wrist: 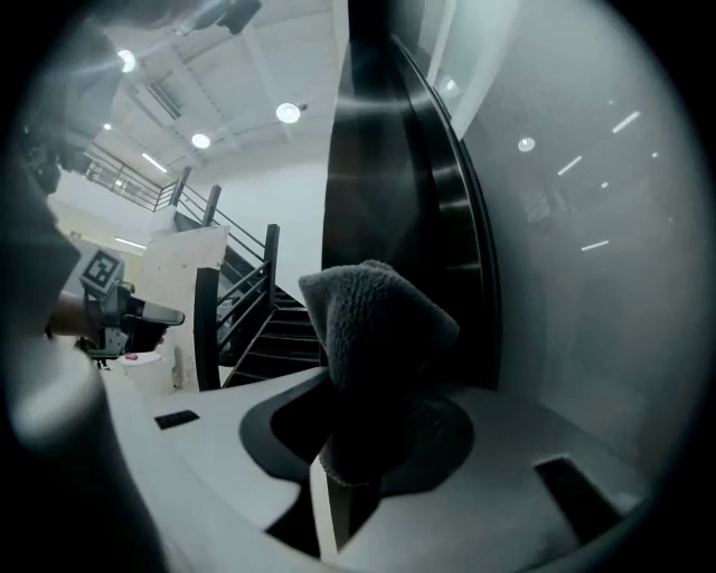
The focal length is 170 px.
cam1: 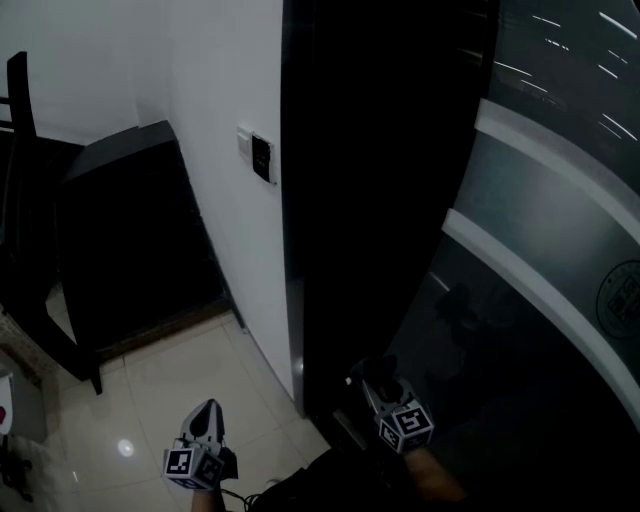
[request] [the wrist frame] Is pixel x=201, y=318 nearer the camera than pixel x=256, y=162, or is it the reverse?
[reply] pixel x=201, y=318
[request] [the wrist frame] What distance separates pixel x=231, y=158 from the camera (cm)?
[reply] 333 cm
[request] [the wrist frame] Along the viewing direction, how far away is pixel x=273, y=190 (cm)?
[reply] 319 cm
